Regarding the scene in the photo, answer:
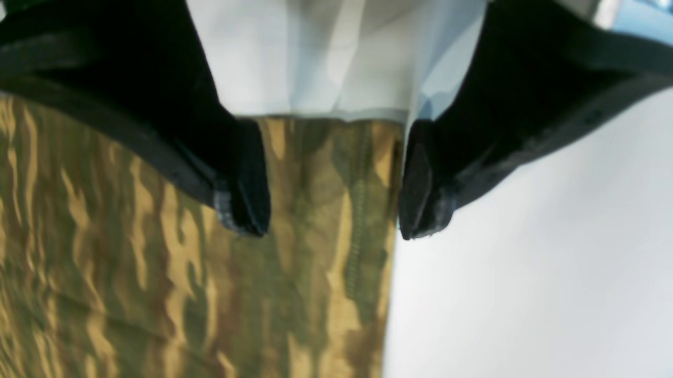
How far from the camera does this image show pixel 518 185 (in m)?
0.105

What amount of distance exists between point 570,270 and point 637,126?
5.4cm

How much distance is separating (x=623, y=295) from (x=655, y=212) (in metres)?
0.030

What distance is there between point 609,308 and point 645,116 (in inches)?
2.64

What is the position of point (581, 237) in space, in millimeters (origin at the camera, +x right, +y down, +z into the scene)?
(86, 17, 99)

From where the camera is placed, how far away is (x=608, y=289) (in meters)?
0.096

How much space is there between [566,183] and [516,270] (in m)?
0.036

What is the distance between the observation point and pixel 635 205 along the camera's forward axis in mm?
94

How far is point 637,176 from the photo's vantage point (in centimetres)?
9.4

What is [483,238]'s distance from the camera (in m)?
0.108

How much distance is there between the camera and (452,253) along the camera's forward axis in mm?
111

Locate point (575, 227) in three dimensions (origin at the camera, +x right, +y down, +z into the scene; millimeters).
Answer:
(84, 14, 100)

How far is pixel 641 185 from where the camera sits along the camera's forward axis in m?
0.093

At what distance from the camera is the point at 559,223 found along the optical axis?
0.101m

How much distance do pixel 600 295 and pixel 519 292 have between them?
0.025 meters

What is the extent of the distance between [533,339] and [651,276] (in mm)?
45

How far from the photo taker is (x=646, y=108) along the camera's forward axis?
9.3 centimetres

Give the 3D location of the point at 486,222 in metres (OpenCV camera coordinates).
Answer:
(0.058, 0.014, 0.108)
